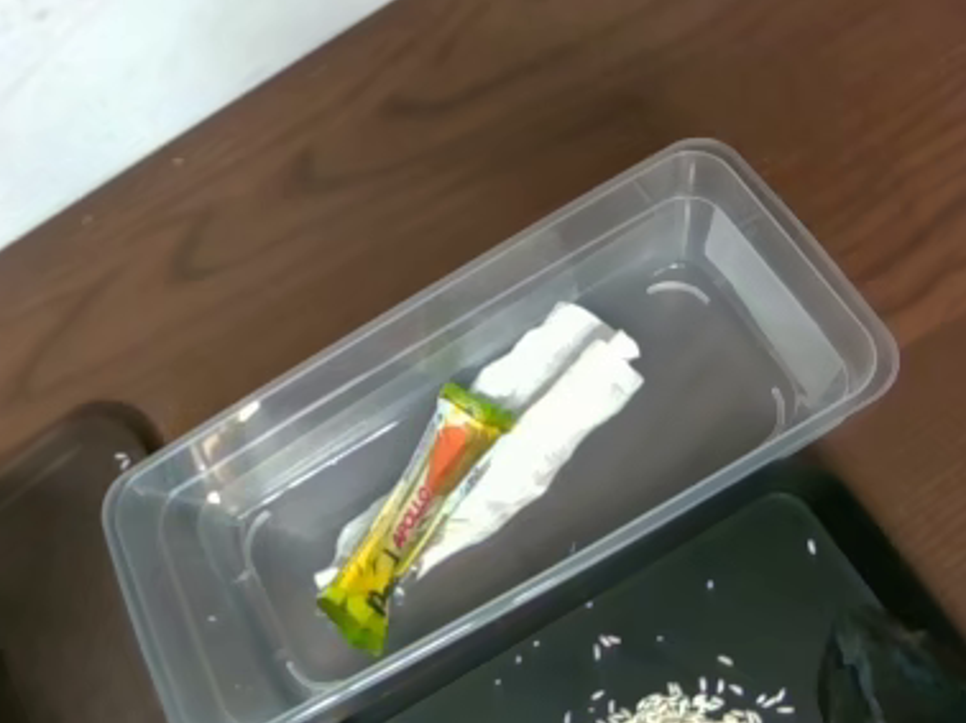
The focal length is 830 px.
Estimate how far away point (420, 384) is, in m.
0.445
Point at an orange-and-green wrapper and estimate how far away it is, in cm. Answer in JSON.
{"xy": [468, 425], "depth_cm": 42.3}
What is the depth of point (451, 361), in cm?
44.0
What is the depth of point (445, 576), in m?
0.420
